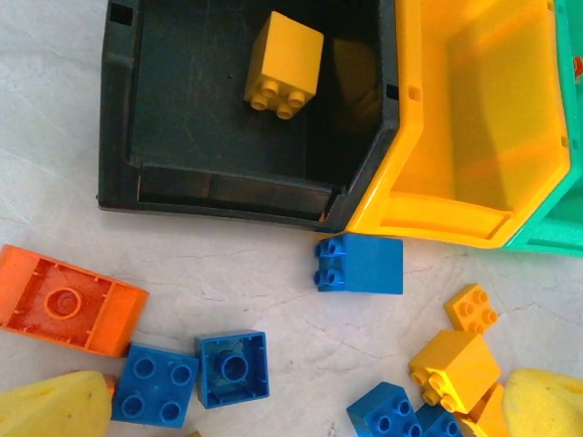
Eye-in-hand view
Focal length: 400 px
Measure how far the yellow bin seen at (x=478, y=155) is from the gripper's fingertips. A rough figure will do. About 24 centimetres
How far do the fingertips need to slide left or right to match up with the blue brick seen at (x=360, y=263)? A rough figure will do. 3 centimetres right
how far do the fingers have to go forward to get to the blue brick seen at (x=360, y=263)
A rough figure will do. About 12 centimetres
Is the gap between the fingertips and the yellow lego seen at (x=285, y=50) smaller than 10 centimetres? No
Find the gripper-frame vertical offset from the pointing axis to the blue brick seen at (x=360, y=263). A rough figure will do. 3 centimetres down
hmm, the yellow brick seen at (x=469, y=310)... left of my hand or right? Right
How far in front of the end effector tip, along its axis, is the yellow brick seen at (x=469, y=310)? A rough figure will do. About 15 centimetres
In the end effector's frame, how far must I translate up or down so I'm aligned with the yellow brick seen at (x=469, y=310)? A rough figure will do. 9 centimetres down
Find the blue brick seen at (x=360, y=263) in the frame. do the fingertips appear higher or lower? Lower
